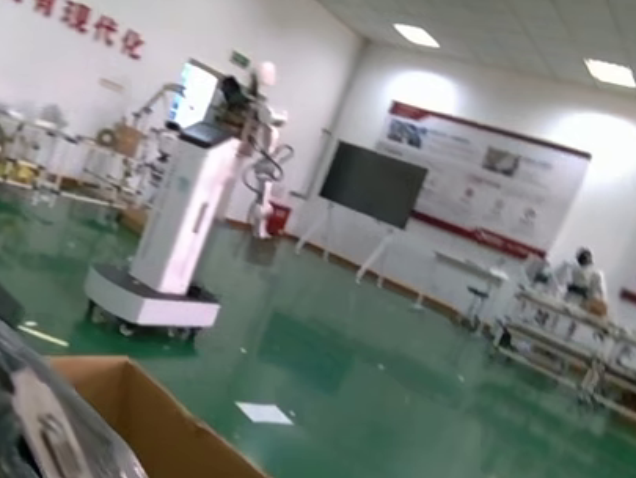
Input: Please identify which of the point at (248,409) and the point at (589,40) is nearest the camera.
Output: The point at (248,409)
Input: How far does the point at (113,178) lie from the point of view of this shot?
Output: 21.3 ft
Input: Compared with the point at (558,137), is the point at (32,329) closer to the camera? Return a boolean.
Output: True
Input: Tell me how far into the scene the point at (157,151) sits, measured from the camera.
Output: 22.6 ft
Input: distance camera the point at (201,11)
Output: 24.6 ft
